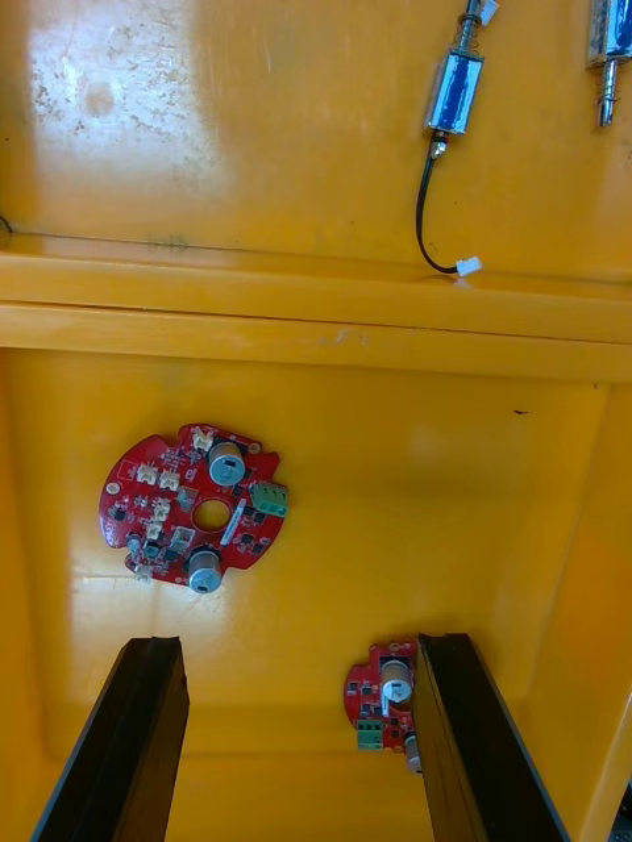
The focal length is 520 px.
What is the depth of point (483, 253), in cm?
24.0
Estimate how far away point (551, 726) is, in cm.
30.7
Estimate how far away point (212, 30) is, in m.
0.20
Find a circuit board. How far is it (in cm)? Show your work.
Position in the image: (152, 501)
Opposite edges: (102, 527), (270, 482)
Size in the image = sqrt((270 - 102)^2 + (527 - 482)^2) = 174 px
Physical size: about 8.5 cm
Distance = focal length * physical size / size in the image = 520 * 8.5 / 174 = 25.4 cm
